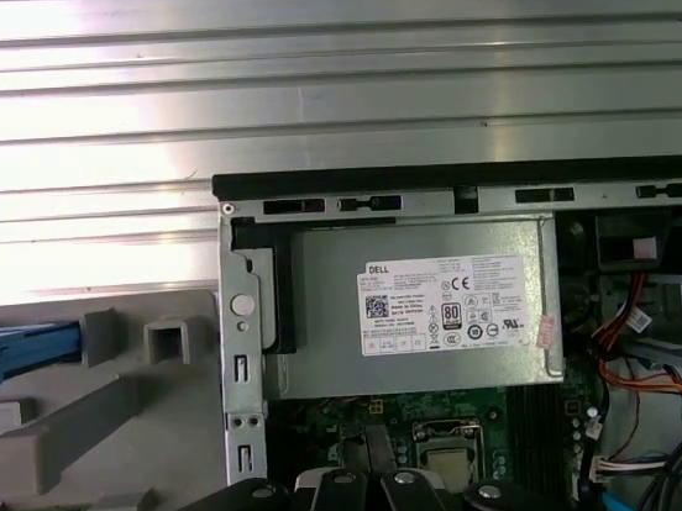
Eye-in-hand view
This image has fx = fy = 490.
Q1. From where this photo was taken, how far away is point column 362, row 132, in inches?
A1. Looks like 15.2 in.

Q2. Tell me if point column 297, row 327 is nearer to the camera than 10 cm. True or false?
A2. false

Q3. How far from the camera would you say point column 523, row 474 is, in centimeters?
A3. Depth: 36.0 cm.

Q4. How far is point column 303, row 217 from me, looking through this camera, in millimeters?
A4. Roughly 213 mm.

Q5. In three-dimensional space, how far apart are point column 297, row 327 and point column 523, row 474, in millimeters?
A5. Close to 244 mm.

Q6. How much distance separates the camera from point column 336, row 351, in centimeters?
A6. It's roughly 22.2 cm from the lens.

